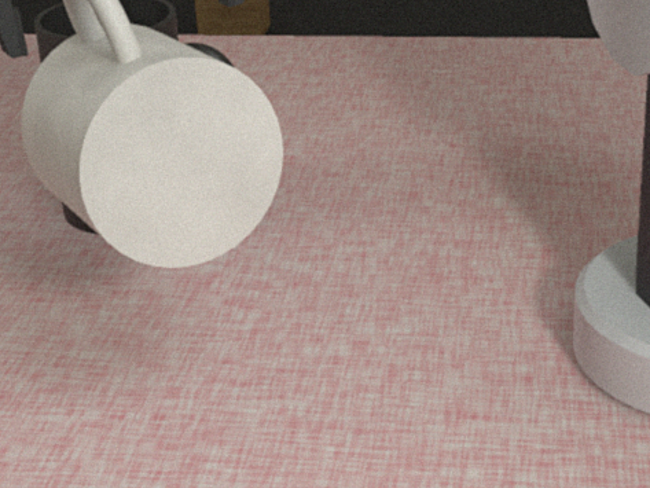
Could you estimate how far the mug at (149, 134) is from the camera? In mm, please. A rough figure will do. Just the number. 518
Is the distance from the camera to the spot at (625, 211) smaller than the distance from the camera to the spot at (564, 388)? No.
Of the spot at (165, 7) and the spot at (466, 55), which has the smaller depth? spot at (165, 7)
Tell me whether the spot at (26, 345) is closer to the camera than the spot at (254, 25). Yes.
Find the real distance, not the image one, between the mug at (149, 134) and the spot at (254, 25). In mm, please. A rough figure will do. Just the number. 2384
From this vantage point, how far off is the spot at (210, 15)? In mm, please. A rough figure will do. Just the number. 2871
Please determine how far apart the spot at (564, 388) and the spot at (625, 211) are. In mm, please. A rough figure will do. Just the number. 181
